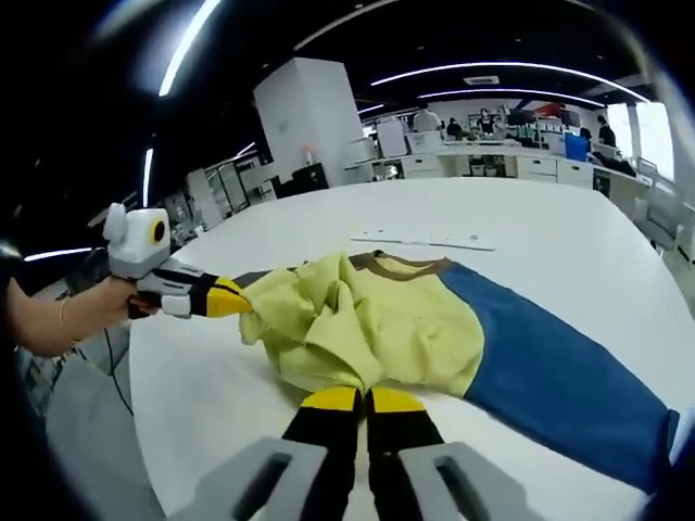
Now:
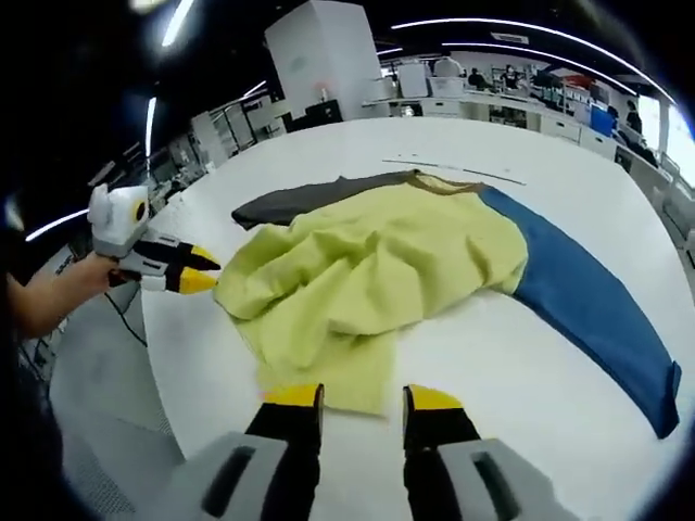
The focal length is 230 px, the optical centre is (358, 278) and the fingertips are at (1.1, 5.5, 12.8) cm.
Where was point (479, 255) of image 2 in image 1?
[432, 351]
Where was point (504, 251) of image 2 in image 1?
[457, 345]
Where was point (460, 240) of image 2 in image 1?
[416, 332]
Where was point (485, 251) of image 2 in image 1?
[438, 346]
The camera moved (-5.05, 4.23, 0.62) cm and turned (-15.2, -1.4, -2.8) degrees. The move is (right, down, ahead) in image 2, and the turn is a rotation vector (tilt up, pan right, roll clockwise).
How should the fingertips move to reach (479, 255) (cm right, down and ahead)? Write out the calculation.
Match in image 1: (432, 351)
Lens distortion: too large to triangulate
Depth ≈ 18.2 cm
Right of the camera ≈ 10.7 cm
Down from the camera ≈ -2.0 cm
From the fingertips = (right, down, depth) - fingertips = (10.7, -2.0, 18.2) - (1.1, 5.5, 12.8) = (9.6, -7.5, 5.4) cm
Between the fingers? no
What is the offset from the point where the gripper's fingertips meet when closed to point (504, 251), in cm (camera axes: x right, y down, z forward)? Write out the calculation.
Match in image 1: (457, 345)
Lens distortion: too large to triangulate
Depth ≈ 18.0 cm
Right of the camera ≈ 13.4 cm
Down from the camera ≈ -2.5 cm
From the fingertips = (right, down, depth) - fingertips = (13.4, -2.5, 18.0) - (1.1, 5.5, 12.8) = (12.3, -8.0, 5.2) cm
Between the fingers? no
